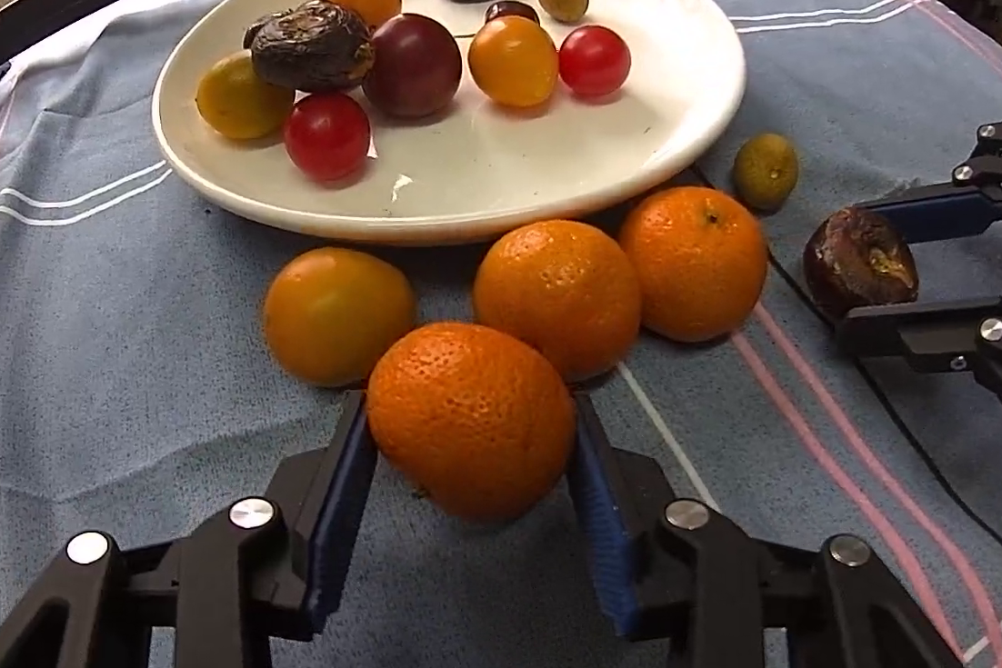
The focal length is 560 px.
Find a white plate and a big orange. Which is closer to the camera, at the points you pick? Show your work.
White plate: pixel (477, 171), depth ≈ 19.7 cm
Big orange: pixel (473, 413), depth ≈ 9.5 cm
Compare the depths: 9.5 < 19.7
Closer: big orange
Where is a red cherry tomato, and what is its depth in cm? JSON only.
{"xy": [326, 130], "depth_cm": 18.0}
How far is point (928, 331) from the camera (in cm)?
11.1
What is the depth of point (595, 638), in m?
0.10
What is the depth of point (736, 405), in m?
0.14
